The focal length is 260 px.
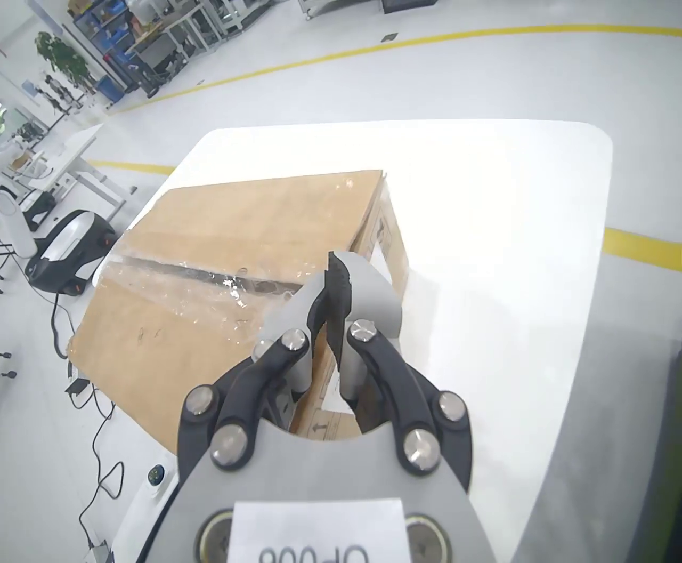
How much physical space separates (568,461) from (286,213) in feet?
2.926

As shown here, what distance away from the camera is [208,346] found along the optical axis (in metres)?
0.178

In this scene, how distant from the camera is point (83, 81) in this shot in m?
4.303

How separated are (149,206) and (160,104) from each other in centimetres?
419.5

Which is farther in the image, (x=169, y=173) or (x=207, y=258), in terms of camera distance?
(x=169, y=173)

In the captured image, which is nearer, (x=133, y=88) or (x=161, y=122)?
(x=161, y=122)

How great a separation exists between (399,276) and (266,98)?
2628 mm

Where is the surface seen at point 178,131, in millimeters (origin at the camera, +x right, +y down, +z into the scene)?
(-1686, -1555, 2783)

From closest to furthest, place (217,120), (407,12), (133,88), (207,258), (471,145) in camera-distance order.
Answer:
(207,258)
(471,145)
(407,12)
(217,120)
(133,88)

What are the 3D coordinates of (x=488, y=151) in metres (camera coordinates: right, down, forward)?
(0.234, -0.178, 0.362)

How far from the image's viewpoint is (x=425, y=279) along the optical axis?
31.9 centimetres

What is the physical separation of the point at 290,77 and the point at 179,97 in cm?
213.6

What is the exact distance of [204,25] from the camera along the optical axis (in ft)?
12.687

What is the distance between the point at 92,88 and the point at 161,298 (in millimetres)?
6962

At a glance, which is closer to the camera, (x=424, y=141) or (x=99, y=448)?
(x=424, y=141)

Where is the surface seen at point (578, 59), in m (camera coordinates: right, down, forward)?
(1.273, -1.080, 1.119)

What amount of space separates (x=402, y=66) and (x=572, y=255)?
1.992 m

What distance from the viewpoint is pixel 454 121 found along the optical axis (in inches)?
16.32

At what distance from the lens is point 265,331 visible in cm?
9.1

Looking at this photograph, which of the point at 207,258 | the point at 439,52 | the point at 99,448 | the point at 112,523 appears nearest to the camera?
the point at 207,258

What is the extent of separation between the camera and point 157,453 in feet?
3.421

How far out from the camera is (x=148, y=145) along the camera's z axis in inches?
116.90

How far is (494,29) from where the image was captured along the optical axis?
1.476 m
